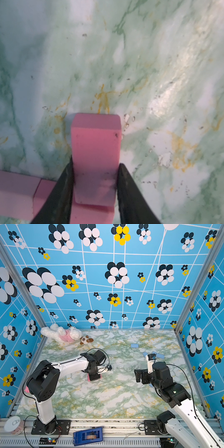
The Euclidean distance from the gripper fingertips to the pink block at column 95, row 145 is 3cm.
